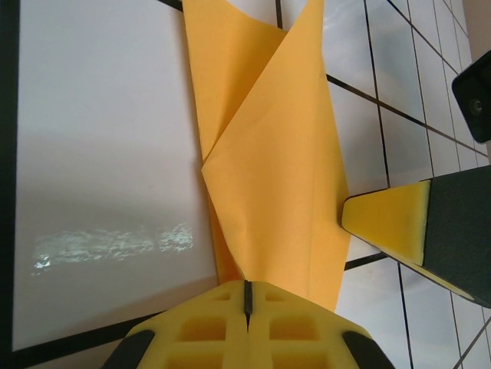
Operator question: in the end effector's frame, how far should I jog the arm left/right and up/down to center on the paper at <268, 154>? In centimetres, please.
0.7 centimetres right; 3.5 centimetres up
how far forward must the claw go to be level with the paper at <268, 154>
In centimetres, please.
3.1 centimetres
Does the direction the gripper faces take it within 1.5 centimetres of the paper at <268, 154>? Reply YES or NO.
NO
